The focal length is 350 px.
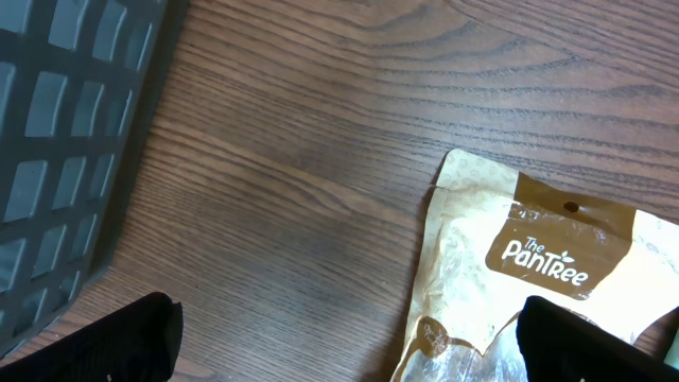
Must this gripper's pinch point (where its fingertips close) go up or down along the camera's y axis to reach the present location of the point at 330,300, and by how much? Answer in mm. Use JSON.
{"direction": "down", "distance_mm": 40}

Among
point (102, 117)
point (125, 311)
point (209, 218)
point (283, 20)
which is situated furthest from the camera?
point (209, 218)

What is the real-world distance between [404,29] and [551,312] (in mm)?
183

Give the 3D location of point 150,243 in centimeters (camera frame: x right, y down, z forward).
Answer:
(-13.6, 3.6, 24.3)

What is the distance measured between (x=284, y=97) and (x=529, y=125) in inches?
6.06

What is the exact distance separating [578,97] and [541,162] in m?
0.044

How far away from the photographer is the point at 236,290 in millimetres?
241

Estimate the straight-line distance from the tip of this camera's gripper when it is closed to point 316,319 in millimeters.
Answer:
154

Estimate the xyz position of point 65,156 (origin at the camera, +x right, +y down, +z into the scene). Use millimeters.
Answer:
(-123, -16, 151)

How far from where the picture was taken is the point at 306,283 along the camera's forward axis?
0.236 metres

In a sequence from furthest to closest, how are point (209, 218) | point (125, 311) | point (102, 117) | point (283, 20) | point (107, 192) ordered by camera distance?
point (209, 218) > point (283, 20) > point (107, 192) > point (102, 117) > point (125, 311)

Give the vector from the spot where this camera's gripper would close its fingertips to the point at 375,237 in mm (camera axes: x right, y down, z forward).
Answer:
(23, -4, 132)

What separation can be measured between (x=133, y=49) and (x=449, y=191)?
187 mm

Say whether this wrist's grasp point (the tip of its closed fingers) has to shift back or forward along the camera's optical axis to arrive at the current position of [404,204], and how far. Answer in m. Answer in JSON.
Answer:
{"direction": "forward", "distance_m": 0.128}

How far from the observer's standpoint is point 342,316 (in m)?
0.236

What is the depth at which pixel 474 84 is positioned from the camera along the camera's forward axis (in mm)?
210

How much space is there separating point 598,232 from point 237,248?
223 millimetres

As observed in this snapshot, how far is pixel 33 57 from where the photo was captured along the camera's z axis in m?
0.119

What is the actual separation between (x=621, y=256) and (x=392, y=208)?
13.4 centimetres

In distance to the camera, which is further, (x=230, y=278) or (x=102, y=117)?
(x=230, y=278)

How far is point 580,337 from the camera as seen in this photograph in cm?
7.0

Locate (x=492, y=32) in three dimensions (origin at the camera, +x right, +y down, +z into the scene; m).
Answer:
(0.091, -0.096, 0.206)

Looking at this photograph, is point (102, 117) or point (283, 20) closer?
point (102, 117)

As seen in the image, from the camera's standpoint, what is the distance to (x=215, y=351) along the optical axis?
0.819 ft

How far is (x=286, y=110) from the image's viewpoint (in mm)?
223

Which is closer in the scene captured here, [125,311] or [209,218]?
[125,311]

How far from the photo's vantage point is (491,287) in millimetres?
205
